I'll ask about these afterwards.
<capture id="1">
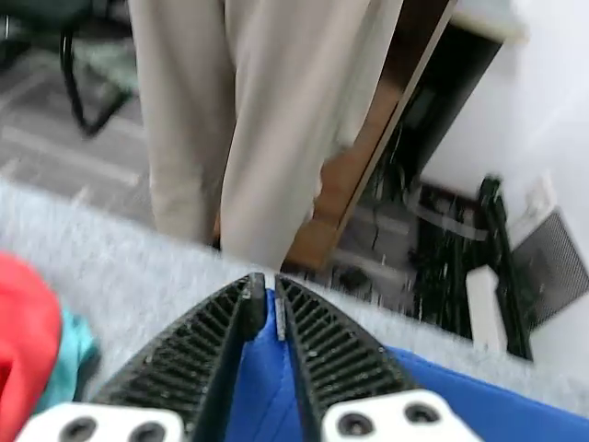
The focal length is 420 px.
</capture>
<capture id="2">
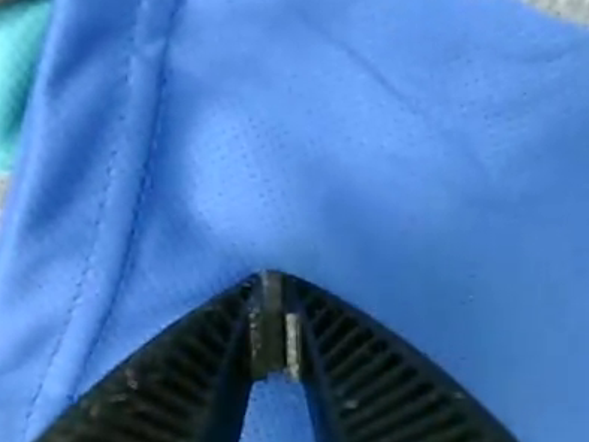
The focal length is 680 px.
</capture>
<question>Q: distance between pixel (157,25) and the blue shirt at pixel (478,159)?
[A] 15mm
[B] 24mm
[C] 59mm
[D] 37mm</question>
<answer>[C] 59mm</answer>
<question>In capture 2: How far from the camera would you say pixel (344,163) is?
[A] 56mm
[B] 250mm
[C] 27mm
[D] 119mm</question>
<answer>[D] 119mm</answer>
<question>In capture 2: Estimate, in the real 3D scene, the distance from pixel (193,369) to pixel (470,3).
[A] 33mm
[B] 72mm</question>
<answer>[B] 72mm</answer>
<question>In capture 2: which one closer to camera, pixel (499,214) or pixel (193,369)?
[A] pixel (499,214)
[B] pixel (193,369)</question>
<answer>[B] pixel (193,369)</answer>
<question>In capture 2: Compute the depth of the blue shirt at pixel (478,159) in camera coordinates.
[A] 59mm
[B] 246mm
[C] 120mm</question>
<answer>[C] 120mm</answer>
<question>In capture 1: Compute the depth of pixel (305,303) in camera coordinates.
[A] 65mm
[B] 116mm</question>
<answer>[B] 116mm</answer>
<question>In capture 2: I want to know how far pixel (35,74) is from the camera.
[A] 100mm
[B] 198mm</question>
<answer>[A] 100mm</answer>
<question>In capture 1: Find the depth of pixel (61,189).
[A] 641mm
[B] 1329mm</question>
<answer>[B] 1329mm</answer>
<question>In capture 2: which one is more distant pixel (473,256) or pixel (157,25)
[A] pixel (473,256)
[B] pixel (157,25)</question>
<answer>[A] pixel (473,256)</answer>
